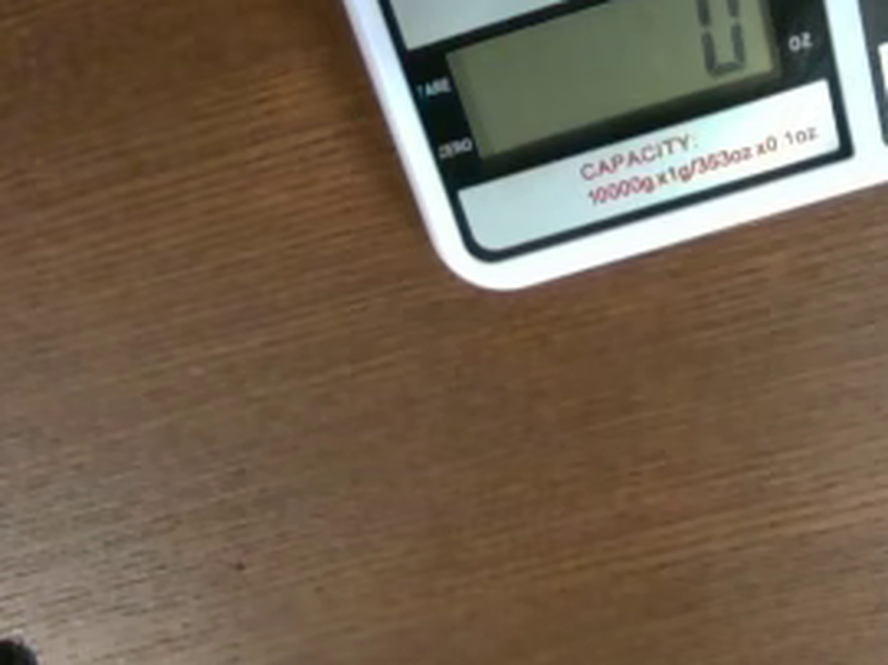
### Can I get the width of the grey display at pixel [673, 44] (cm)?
~2 centimeters

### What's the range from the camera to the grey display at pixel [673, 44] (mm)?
~174 millimeters

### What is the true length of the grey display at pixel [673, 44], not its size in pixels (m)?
~0.05 meters

